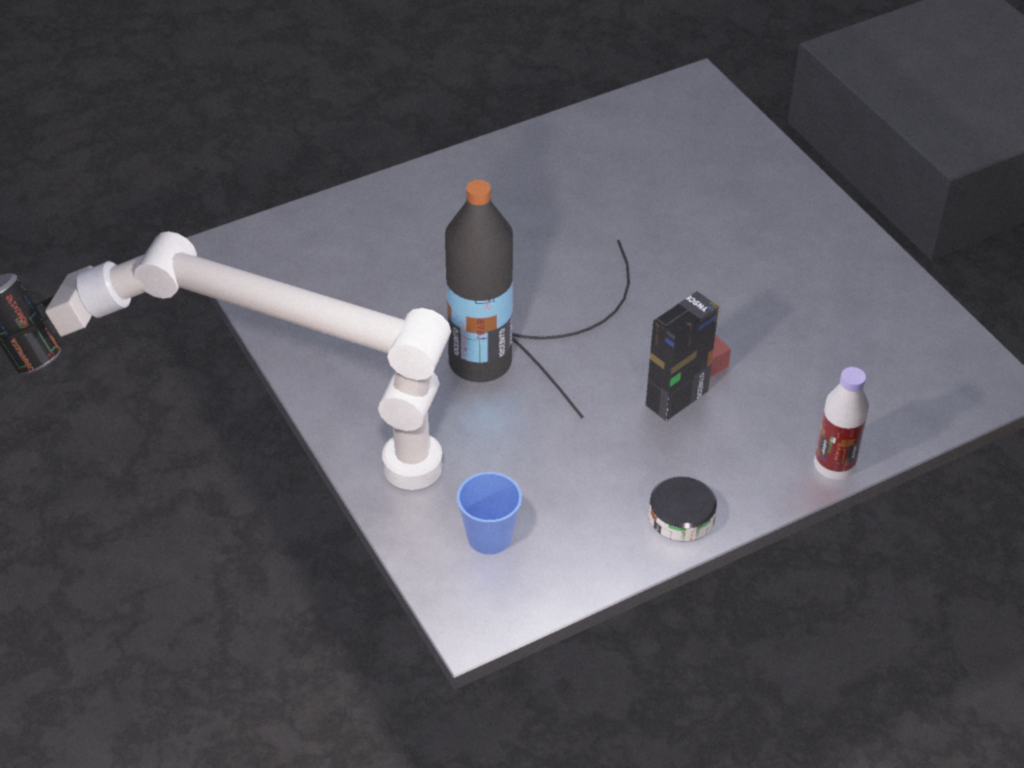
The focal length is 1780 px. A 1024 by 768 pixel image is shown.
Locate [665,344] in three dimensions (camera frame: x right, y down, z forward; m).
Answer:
(0.198, -0.051, 2.287)

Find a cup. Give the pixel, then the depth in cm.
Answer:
(489, 510), 225.0 cm

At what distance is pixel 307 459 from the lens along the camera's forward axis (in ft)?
10.545

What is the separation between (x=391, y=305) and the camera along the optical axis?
8.297 ft

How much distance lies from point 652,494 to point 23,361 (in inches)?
33.16

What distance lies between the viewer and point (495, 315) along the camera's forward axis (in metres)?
2.341

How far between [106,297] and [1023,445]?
5.773 ft

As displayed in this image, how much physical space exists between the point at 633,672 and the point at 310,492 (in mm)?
673

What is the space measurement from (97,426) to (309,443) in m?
1.040

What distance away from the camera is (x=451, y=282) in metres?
2.315

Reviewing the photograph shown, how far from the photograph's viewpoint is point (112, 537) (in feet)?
10.137

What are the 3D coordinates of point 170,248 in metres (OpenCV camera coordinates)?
(-0.437, -0.174, 2.276)

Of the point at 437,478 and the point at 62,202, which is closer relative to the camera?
the point at 437,478

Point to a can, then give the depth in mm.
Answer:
(682, 508), 2234 mm

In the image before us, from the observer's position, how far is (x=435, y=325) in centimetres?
213.2

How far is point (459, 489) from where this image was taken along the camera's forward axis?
2194mm

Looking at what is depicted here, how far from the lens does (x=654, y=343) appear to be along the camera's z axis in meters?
2.305

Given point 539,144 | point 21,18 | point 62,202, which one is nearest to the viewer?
point 539,144

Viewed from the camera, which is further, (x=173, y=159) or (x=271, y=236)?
(x=173, y=159)
